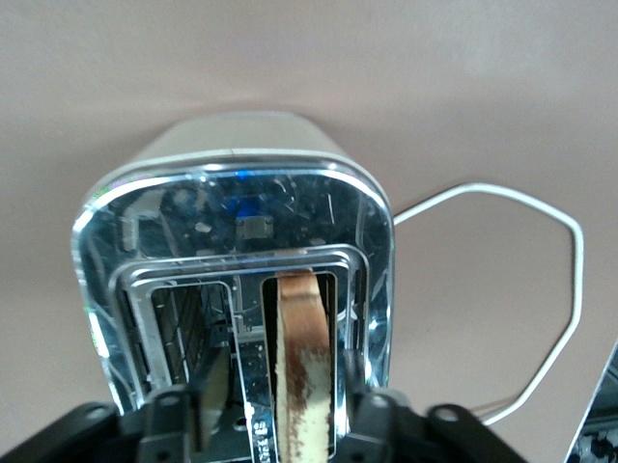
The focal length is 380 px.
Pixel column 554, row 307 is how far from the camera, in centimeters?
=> 46.2
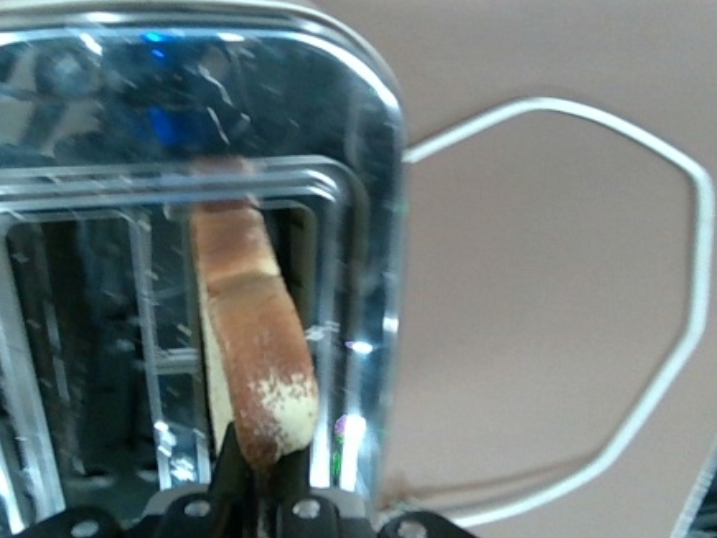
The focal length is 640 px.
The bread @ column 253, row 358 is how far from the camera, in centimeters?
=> 13.6
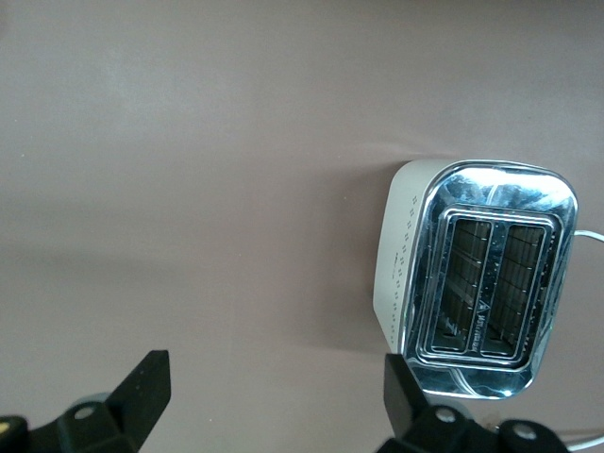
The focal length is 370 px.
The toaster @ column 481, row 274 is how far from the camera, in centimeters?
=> 35.9
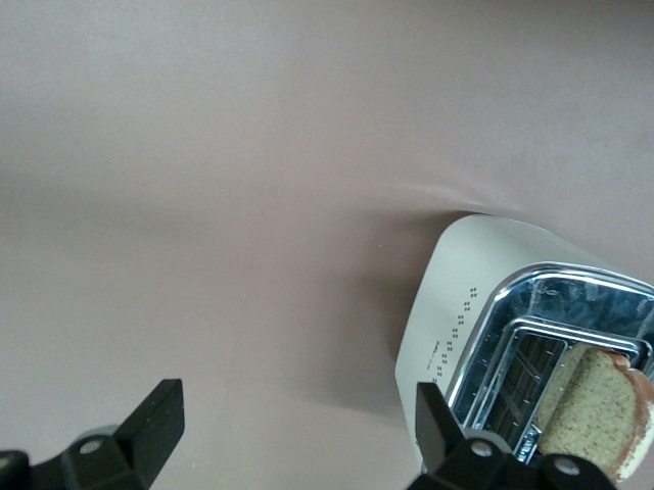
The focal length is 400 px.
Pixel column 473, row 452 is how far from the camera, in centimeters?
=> 10.2
